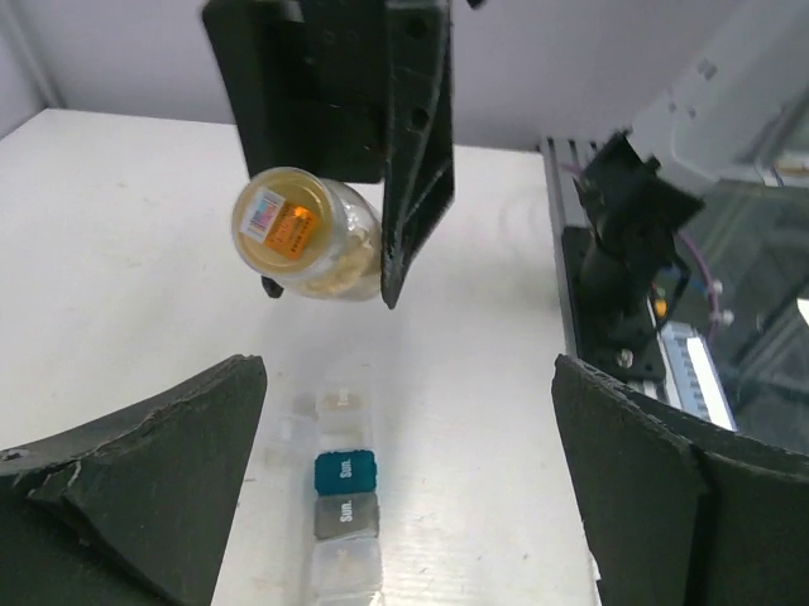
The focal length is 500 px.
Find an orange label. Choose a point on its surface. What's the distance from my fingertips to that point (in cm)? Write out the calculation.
Where the fingertips would meet: pixel (405, 368), depth: about 14.9 cm
Orange label: pixel (288, 221), depth: about 17.0 cm
Ahead = object depth - fingertip depth = 17.0 - 14.9 = 2.1 cm
Right of the fingertips: about -4.0 cm
Down from the fingertips: about -4.8 cm
Total distance = sqrt(ahead^2 + right^2 + down^2) = sqrt(2.1^2 + (-4.0)^2 + (-4.8)^2) = 6.6 cm
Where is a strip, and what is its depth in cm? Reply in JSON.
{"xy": [344, 568], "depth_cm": 30.1}
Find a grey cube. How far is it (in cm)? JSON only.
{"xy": [345, 515], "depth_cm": 30.4}
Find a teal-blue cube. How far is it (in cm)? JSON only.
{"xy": [344, 471], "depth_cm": 32.3}
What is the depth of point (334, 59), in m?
0.212
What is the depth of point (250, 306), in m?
0.450
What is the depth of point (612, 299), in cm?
43.6
